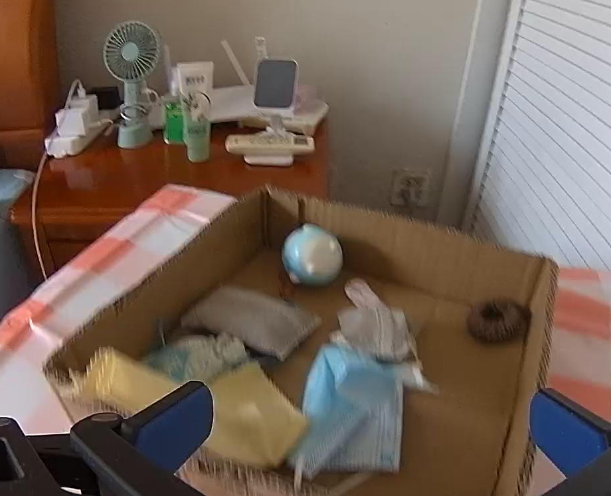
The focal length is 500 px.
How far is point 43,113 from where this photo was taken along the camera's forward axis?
2.496ft

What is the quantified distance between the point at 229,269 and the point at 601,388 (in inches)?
12.18

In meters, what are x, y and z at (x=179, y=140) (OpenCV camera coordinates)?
(-0.211, -0.177, 0.793)

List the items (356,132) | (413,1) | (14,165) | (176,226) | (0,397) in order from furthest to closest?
(356,132), (413,1), (14,165), (176,226), (0,397)

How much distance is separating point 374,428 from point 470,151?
33.20 inches

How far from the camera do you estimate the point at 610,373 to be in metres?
0.326

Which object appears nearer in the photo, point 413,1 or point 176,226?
point 176,226

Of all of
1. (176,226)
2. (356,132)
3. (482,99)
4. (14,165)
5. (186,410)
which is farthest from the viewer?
(356,132)

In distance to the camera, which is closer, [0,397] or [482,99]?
[0,397]

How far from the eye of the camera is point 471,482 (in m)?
0.247

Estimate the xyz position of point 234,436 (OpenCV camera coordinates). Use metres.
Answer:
(-0.039, 0.098, 0.245)

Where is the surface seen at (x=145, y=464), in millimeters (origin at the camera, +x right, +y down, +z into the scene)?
(-30, 38, 80)

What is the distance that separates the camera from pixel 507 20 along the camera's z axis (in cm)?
82.0

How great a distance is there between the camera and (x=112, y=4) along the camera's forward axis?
845mm

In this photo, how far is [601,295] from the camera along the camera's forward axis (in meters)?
0.406

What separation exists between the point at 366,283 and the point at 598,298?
0.222m

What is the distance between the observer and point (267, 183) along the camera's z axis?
69.6 centimetres

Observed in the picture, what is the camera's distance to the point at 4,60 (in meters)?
0.698

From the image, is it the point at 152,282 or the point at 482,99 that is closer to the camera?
the point at 152,282

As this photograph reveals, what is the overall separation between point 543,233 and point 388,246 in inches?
16.87

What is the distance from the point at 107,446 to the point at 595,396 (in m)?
0.343

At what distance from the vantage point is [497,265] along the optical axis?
359 mm

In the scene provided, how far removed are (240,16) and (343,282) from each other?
0.681m
